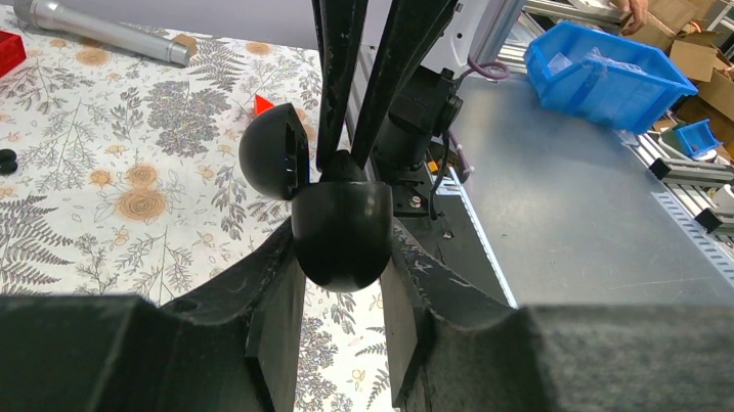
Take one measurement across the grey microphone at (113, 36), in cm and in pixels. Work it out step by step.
True size ≈ 23.8 cm
Edge pixels: (14, 0), (188, 64)
Size in pixels = sqrt((188 - 14)^2 + (64 - 0)^2) = 185 px
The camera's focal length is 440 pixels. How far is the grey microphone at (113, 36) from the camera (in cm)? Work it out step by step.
Distance = focal length * true size / size in pixels = 440 * 23.8 / 185 = 56.6 cm
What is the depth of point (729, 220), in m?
0.627
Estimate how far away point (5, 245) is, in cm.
37.1
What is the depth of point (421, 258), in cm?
10.3
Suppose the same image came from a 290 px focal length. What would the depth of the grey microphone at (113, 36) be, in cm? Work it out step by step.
Distance = focal length * true size / size in pixels = 290 * 23.8 / 185 = 37.3 cm
